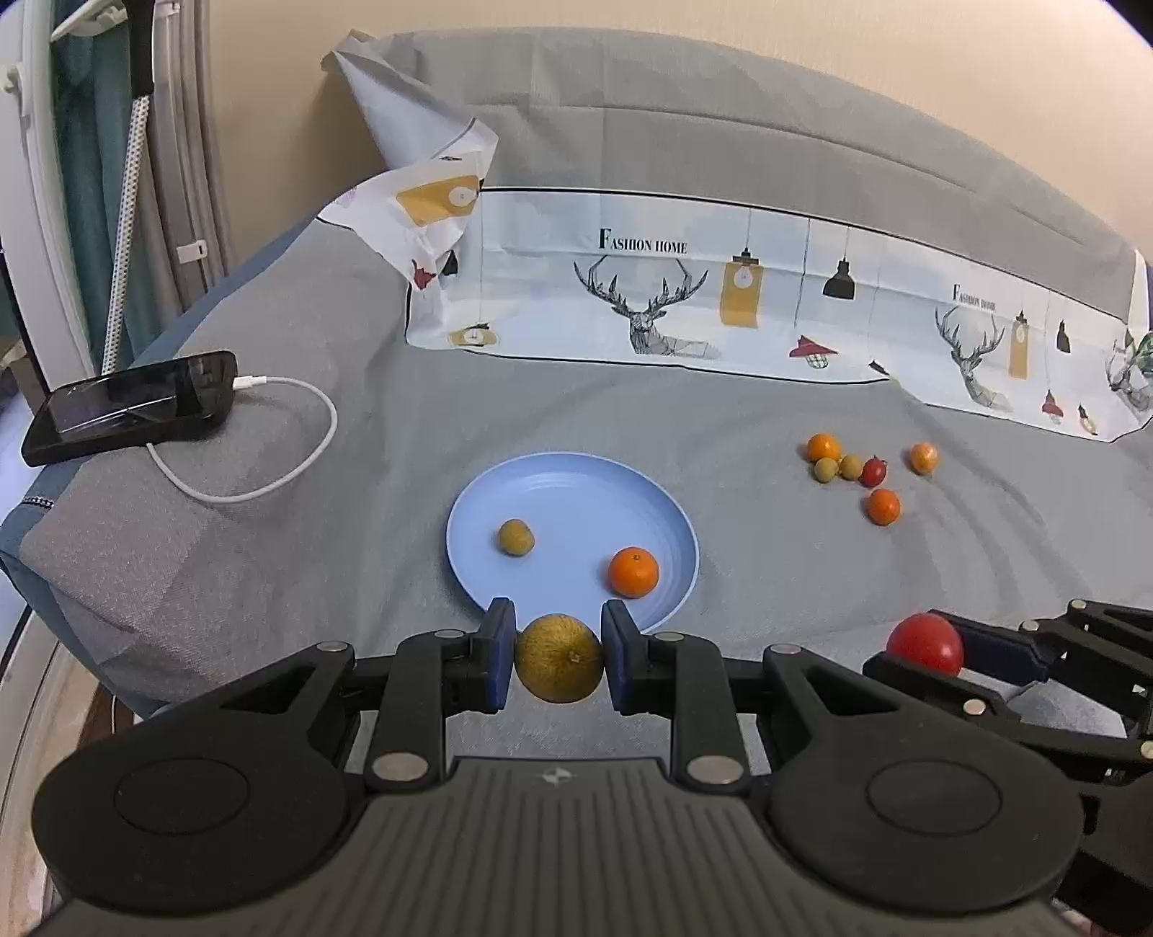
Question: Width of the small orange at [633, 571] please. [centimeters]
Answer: 3.9 cm

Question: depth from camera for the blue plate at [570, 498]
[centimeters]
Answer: 46.4 cm

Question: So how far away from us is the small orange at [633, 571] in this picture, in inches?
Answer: 15.2 in

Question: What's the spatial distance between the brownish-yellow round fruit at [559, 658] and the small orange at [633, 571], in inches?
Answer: 10.5 in

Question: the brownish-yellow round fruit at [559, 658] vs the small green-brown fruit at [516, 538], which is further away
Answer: the small green-brown fruit

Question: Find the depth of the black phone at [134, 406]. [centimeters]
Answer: 24.9 cm

